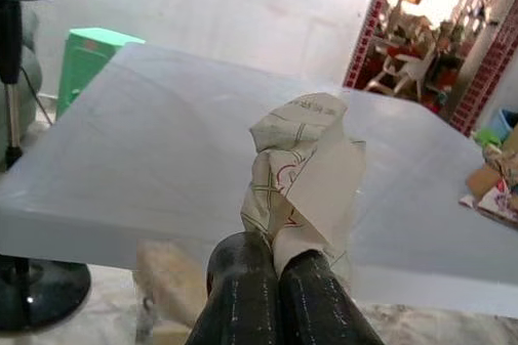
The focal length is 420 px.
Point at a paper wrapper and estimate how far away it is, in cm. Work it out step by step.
Location: (309, 166)
Opposite edges: (252, 178), (355, 190)
Span in pixels = √((355 - 252)² + (190 - 178)²) = 104 px
Actual span ≈ 2.7 cm
Distance from the camera = focal length · actual span / span in pixels = 420 · 2.7 / 104 = 10.9 cm
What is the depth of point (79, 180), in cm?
38.3
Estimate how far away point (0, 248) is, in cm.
32.7
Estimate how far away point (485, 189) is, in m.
0.570
